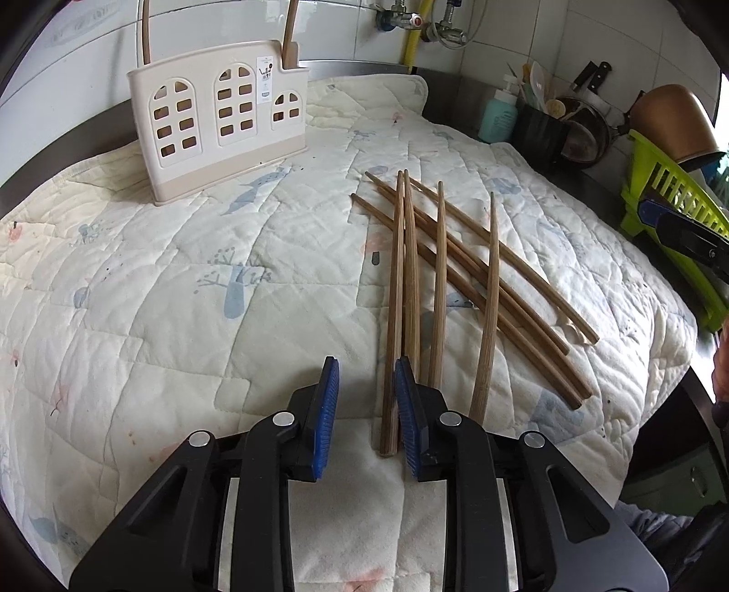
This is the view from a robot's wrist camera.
the spot at [468, 370] depth estimate (centimetres): 13.8
estimated depth of the spot at [439, 438] (centimetres): 7.0
depth reading for the spot at [458, 370] (centimetres): 13.8
